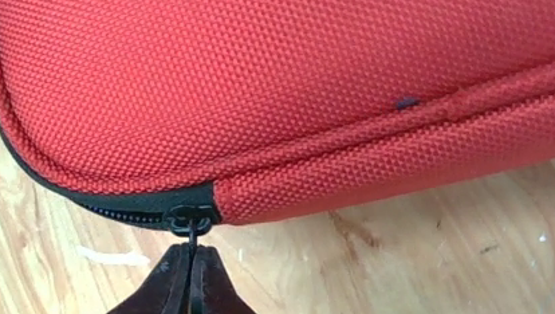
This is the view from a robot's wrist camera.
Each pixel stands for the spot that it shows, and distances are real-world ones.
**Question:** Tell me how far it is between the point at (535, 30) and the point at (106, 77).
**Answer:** 92 mm

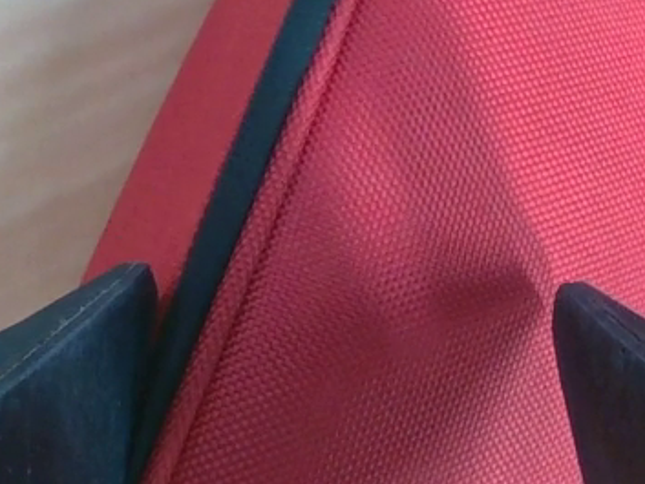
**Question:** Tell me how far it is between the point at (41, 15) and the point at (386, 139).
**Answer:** 119 mm

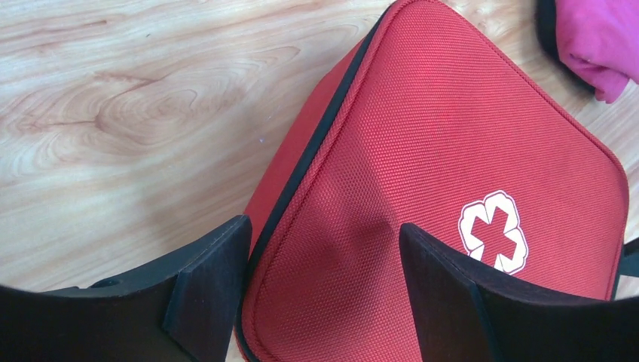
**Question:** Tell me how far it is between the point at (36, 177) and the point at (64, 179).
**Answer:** 13 mm

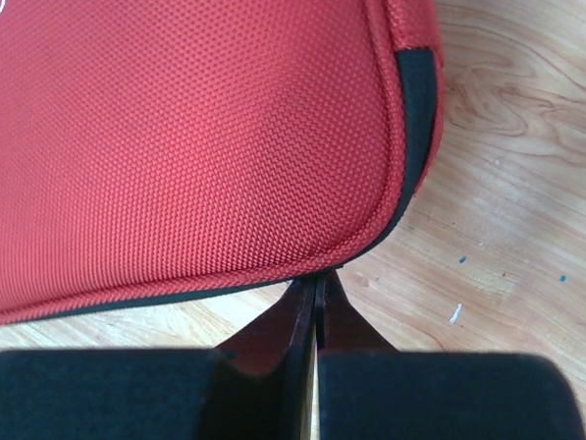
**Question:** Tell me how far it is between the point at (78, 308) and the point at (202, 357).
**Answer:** 133 mm

